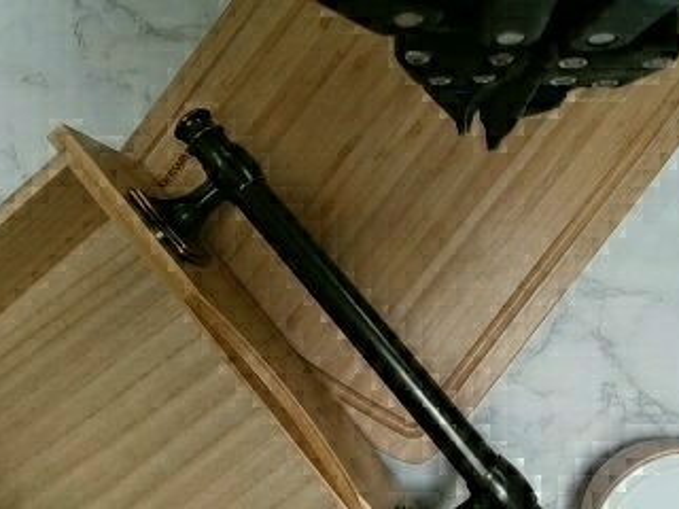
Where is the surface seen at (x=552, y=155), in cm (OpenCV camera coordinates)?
(13.7, -6.4, 41.8)

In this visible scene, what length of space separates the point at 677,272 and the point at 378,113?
0.722ft

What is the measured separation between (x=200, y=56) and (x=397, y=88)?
13.9 centimetres

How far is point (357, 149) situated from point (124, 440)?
247 millimetres

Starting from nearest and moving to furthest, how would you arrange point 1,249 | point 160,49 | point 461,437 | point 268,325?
1. point 461,437
2. point 1,249
3. point 268,325
4. point 160,49

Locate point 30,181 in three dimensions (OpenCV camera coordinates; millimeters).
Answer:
(-165, -39, 356)

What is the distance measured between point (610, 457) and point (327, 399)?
0.186m

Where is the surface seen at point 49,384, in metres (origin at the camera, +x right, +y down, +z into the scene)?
(-0.194, 0.087, 0.447)

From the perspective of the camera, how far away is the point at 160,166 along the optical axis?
1.497ft

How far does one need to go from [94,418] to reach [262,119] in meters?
0.229

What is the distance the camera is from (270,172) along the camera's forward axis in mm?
445

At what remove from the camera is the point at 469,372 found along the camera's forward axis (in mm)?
418

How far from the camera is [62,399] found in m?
0.445

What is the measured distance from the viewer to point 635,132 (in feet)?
1.354

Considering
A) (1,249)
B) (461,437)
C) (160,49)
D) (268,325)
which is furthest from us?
(160,49)

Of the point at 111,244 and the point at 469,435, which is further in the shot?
the point at 111,244

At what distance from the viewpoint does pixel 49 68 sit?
493 millimetres

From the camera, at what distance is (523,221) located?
16.49 inches

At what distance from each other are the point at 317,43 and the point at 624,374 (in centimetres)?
29.9

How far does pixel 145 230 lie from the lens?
350mm

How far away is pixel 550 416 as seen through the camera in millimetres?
427
